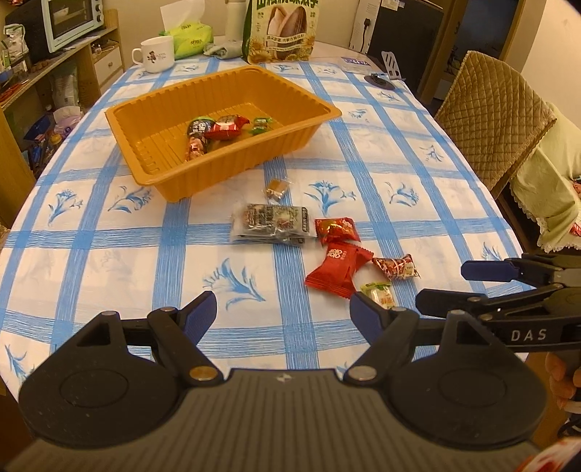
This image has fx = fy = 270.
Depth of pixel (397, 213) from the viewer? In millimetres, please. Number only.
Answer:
325
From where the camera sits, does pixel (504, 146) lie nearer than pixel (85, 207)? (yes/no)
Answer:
No.
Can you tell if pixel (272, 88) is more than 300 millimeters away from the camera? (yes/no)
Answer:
Yes.
